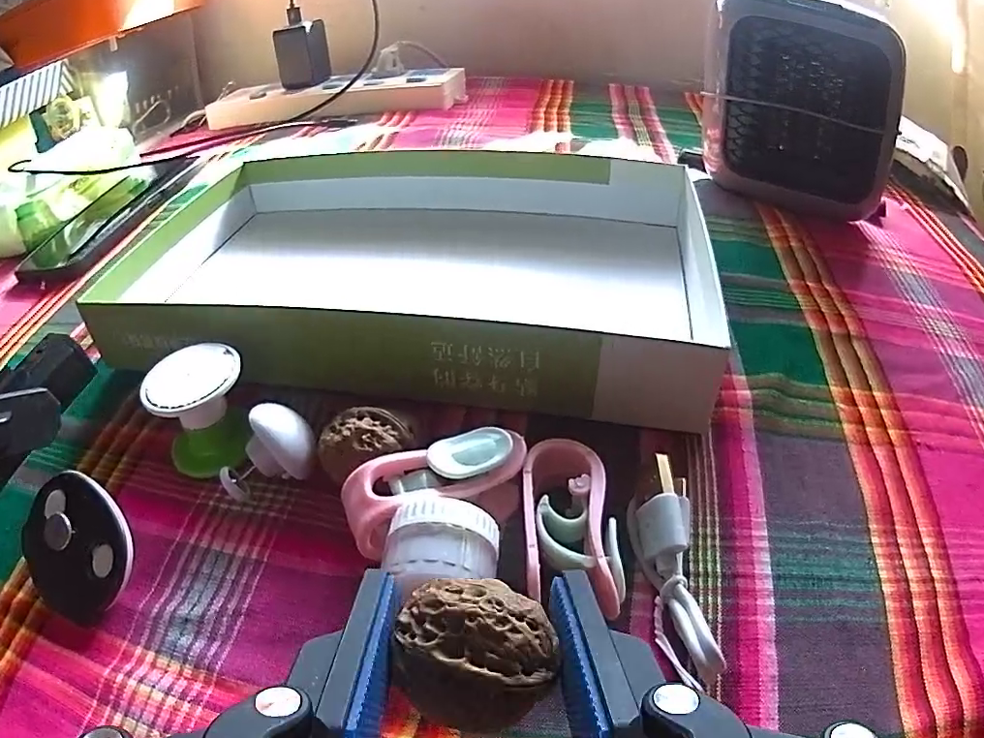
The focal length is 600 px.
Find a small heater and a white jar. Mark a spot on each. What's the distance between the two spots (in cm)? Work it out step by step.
Small heater: at (803, 74), depth ≈ 23.9 cm
White jar: at (437, 538), depth ≈ 13.3 cm
Offset across the image ≈ 28.7 cm
Depth offset = 23.9 - 13.3 = 10.6 cm
Distance = sqrt(offset across the image^2 + depth offset^2) = sqrt(28.7^2 + 10.6^2) = 30.6 cm
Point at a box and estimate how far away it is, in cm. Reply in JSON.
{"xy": [491, 279], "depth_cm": 24.8}
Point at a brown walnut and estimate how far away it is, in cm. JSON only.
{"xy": [475, 651], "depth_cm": 9.9}
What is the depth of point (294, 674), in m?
0.086
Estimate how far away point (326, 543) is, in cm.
16.2
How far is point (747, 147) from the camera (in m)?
0.282
